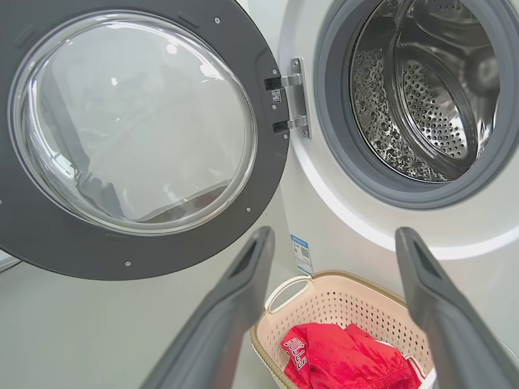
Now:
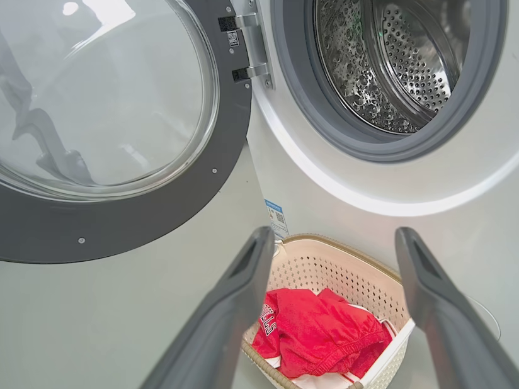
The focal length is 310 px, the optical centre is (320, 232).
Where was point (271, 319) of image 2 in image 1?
[302, 353]
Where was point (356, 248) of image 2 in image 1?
[381, 286]
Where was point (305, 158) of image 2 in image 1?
[336, 200]
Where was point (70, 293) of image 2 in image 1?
[98, 319]
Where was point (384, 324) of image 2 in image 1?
[409, 360]
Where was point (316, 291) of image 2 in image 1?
[342, 326]
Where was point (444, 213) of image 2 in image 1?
[470, 258]
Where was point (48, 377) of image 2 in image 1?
out of view
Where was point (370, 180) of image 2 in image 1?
[398, 224]
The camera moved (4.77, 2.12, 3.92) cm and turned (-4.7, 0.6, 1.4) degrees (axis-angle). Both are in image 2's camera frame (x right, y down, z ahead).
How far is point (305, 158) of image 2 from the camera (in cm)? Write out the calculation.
Same point in image 1: (336, 200)
Lens distortion: small
Without the rotation = (336, 200) rotated by (4.7, -0.6, -1.4) degrees = (332, 174)
Disparity in x = 332 - 305 = 27 px
Pixels from centre = 332 - 320 = 12 px
Depth = (focal length * move right - pixels from centre * move ahead) / disparity = (310 * 4.77 - 12 * 3.92) / 27 = (1478.7 - 47.04) / 27 = 1431.66 / 27 = 53.0 cm
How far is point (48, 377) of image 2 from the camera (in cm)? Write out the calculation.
Same point in image 1: out of view, so can't triangulate
Depth ~ 56.1 cm
